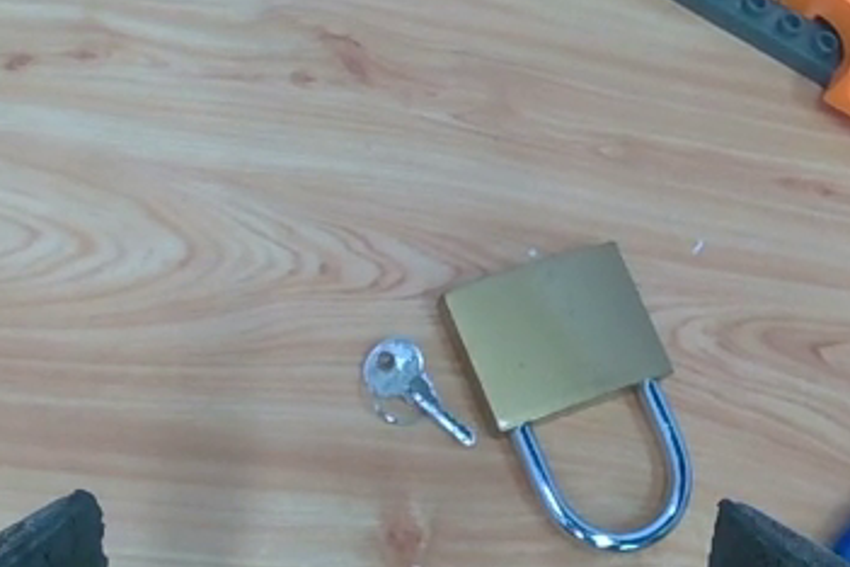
Q1. I need the length of the brass padlock. Answer in cm. Just the number.
A1. 9.8

Q2. Roughly how far is the brass padlock at pixel <555, 330> from the small silver key at pixel <398, 381> in the actual scene? Answer in cm. Just the number.
A2. 5.4

